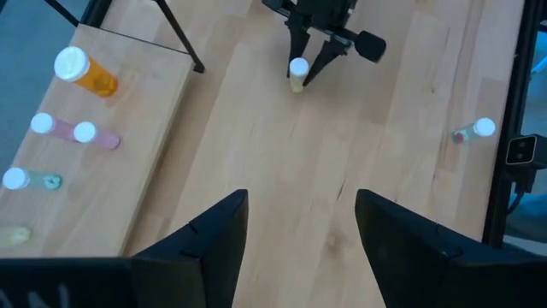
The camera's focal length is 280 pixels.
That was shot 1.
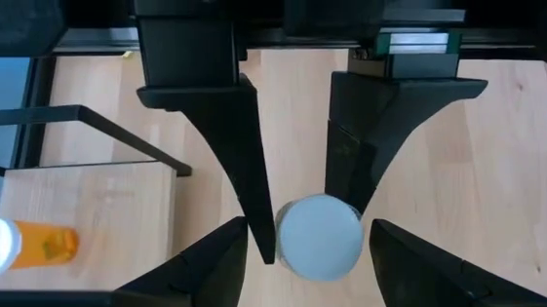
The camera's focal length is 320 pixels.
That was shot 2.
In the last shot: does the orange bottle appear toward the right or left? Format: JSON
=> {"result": "left"}
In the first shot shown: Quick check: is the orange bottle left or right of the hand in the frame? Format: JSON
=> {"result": "left"}
